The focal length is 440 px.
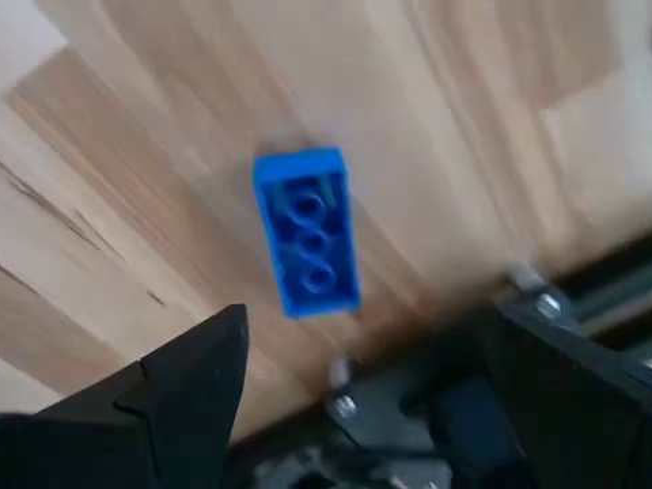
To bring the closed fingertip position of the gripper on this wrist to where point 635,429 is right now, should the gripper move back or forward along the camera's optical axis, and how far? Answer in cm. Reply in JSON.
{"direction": "back", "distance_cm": 5.0}

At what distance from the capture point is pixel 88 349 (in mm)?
216

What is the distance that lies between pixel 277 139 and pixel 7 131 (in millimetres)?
97

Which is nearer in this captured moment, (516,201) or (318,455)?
(516,201)

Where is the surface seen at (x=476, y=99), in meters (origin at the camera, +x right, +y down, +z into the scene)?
(0.059, -0.057, 0.173)

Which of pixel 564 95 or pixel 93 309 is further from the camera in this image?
pixel 93 309

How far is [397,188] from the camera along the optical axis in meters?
0.190

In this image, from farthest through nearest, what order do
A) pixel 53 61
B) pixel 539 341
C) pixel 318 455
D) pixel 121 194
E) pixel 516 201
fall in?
pixel 318 455
pixel 516 201
pixel 121 194
pixel 53 61
pixel 539 341

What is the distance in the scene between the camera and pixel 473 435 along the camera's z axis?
0.183 metres

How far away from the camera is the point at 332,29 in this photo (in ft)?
0.504

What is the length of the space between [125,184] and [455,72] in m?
0.135

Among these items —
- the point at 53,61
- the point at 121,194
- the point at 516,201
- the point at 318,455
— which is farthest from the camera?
the point at 318,455

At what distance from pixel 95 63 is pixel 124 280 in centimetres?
9.3

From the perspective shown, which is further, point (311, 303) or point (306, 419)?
point (306, 419)

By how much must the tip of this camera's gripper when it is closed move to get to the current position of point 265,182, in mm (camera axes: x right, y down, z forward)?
(-32, -40, 46)

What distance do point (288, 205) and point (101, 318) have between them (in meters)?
0.115

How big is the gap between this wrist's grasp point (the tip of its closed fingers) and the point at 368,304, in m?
0.115

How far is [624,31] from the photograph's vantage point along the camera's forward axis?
0.166 meters

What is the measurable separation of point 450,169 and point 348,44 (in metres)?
0.068

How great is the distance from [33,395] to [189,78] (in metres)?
0.188

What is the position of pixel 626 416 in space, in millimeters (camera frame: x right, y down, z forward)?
(42, 24, 61)

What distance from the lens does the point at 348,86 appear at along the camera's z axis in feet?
0.539

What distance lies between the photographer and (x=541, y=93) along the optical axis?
0.175m

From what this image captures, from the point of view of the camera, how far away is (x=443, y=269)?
21.7 cm

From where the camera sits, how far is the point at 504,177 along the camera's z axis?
19.4 cm

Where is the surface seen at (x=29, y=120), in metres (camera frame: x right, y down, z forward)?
(-0.106, -0.044, 0.157)

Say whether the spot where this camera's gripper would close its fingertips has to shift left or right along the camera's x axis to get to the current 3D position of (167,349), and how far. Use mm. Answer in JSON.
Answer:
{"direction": "left", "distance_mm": 40}
